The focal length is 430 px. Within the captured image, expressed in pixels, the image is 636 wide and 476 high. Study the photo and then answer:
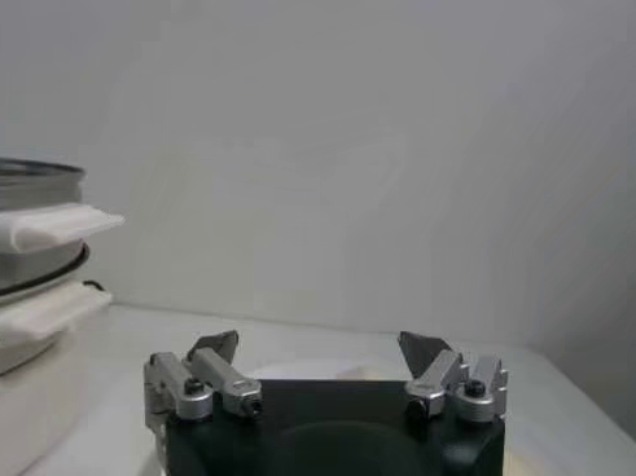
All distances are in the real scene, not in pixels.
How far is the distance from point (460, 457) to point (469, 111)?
1.659ft

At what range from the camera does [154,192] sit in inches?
23.81

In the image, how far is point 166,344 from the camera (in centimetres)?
52.5

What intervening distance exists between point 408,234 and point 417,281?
0.227 feet

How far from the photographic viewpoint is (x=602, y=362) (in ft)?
2.024

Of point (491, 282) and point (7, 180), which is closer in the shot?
point (7, 180)

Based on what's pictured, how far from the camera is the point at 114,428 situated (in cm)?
36.3

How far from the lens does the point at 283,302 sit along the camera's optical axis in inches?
24.65

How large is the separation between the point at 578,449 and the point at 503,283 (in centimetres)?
23.2

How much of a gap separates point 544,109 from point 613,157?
0.356 ft

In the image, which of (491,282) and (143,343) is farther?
(491,282)

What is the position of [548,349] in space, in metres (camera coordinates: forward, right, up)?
(0.618, 0.330, -0.161)

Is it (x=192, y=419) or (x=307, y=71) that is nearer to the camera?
(x=192, y=419)

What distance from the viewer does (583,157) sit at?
1.833 ft

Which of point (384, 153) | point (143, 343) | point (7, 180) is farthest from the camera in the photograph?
point (384, 153)

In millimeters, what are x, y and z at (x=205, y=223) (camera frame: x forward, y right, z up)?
(608, -164, 22)

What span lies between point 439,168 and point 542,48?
188 mm

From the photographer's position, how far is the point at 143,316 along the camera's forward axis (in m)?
0.600

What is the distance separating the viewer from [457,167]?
1.871 ft

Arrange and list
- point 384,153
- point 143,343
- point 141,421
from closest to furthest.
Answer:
point 141,421 < point 143,343 < point 384,153

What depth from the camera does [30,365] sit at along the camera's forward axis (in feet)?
0.953

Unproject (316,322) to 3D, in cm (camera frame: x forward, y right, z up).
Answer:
(63.0, -0.3, -12.6)

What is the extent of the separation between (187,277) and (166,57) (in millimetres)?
312
